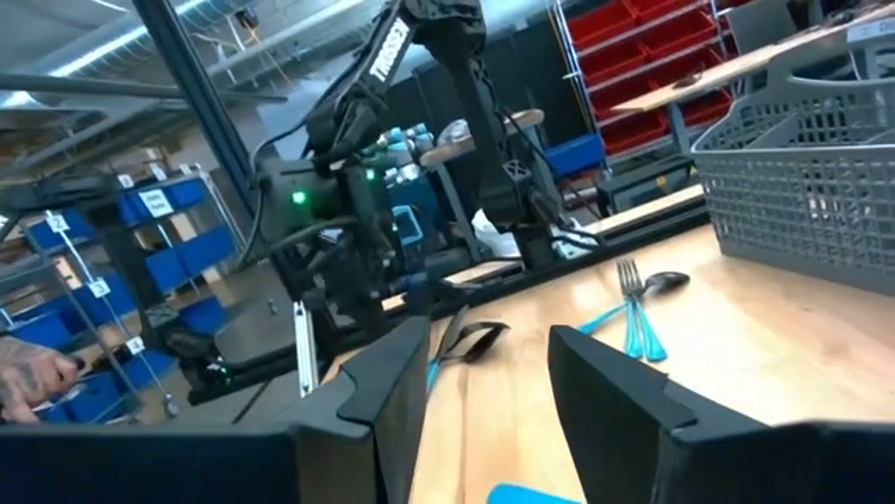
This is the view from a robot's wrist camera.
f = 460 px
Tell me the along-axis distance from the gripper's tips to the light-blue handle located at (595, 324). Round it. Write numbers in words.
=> Thirty-five centimetres
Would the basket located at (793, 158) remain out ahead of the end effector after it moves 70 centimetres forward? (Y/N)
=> N
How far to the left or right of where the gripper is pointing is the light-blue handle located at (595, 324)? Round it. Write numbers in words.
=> Right fifteen centimetres
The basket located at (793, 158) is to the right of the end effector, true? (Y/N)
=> Y
